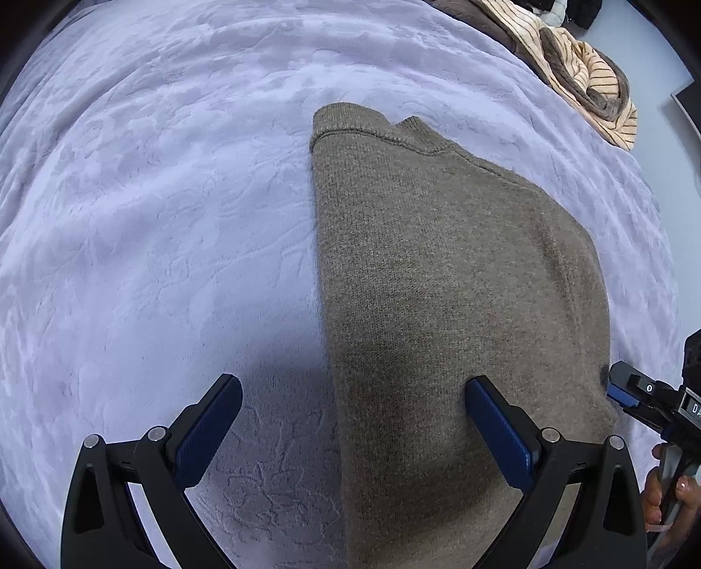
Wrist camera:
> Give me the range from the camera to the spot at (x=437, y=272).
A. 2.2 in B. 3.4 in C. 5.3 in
C
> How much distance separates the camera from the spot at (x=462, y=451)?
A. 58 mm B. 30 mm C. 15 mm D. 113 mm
D
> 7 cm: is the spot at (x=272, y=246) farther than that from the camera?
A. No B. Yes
B
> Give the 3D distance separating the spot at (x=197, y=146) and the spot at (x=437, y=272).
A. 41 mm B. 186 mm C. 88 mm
B
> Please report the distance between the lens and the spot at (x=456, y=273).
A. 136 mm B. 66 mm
A
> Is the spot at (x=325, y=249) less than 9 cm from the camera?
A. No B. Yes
A
